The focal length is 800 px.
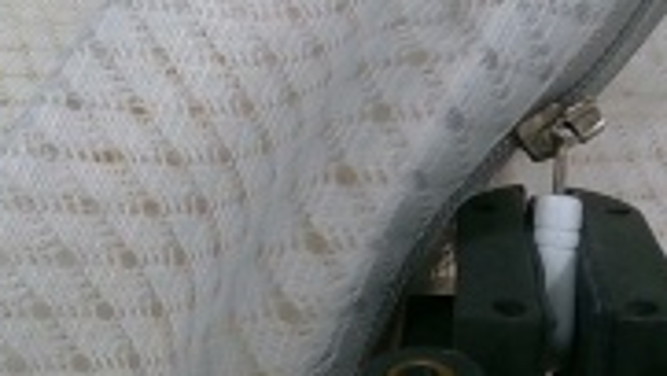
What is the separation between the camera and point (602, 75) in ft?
0.345

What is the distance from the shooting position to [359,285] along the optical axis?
0.338 ft

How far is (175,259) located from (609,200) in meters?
0.065

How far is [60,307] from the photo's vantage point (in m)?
0.129

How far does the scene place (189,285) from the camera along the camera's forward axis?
0.124 meters

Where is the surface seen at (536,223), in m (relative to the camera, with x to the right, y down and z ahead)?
(0.026, 0.004, 0.100)

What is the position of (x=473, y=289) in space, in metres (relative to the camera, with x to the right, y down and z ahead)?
(0.015, 0.011, 0.084)

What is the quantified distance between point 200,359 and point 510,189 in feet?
0.162

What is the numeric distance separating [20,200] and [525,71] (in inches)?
3.06

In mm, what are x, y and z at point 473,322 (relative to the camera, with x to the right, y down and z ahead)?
(14, 13, 78)

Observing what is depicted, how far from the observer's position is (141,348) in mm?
121

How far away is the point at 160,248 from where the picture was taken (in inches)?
4.99

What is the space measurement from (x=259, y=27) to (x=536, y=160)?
0.039 meters

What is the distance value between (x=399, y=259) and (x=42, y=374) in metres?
0.060

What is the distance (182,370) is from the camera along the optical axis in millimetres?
117

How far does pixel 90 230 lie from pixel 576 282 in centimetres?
7.4

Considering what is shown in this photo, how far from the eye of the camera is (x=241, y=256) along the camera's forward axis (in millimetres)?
114

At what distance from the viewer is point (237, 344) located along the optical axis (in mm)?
107
